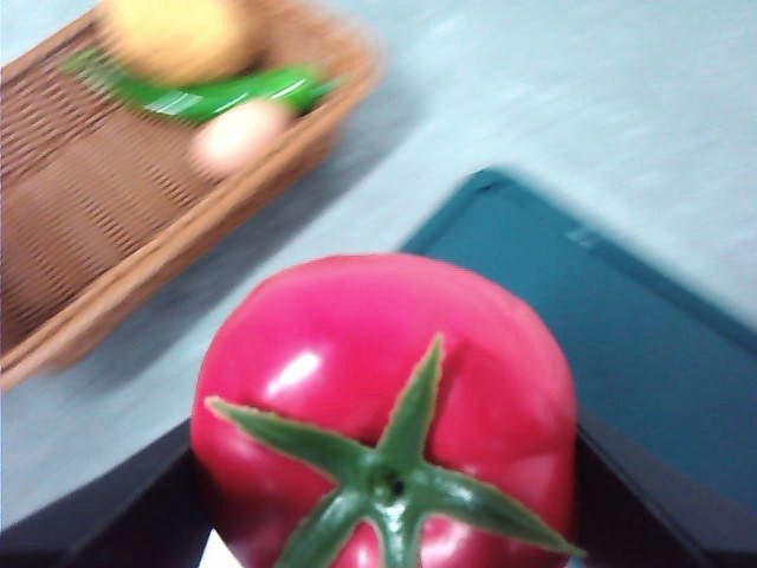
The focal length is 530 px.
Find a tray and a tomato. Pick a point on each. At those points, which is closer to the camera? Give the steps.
Tray: pixel (109, 213), depth ≈ 35.5 cm
Tomato: pixel (322, 348), depth ≈ 8.1 cm
Depths: 8.1 < 35.5
Closer to the camera: tomato
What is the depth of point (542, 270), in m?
0.321
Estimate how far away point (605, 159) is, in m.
0.354
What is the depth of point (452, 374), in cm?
8.0
